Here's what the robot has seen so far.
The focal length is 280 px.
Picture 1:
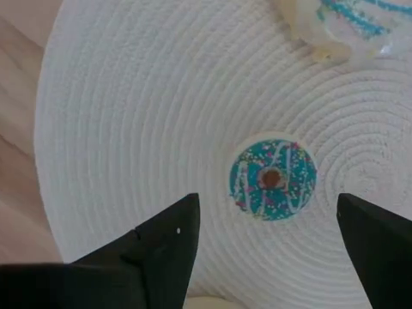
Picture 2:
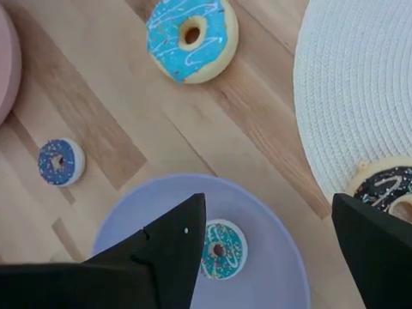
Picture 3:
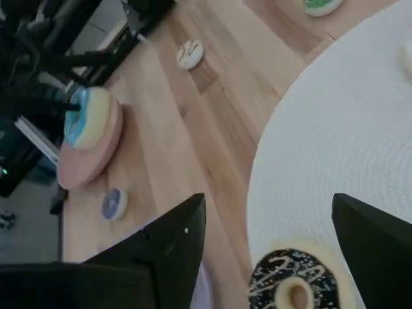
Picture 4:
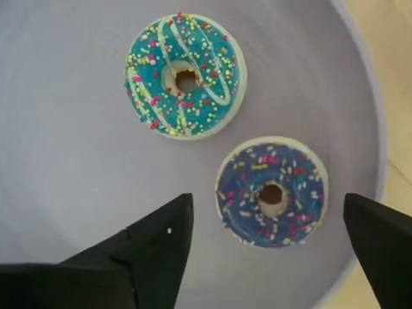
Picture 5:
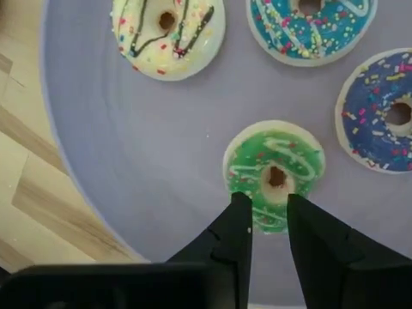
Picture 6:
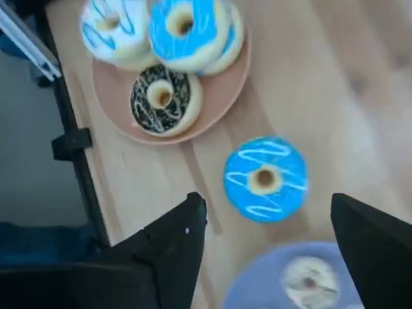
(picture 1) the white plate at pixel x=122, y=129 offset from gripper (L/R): Left by 7.6 centimetres.
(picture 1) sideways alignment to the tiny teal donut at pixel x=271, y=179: Right by 0.5 centimetres.
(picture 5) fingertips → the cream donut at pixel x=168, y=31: 8.3 centimetres.
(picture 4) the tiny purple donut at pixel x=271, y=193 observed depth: 10.8 centimetres.
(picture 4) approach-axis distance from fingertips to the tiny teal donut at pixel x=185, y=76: 1.7 centimetres.
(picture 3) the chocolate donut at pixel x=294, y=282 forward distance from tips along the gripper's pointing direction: 6.7 centimetres.
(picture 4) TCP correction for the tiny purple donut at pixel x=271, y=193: Right by 0.0 centimetres; up by 0.5 centimetres.
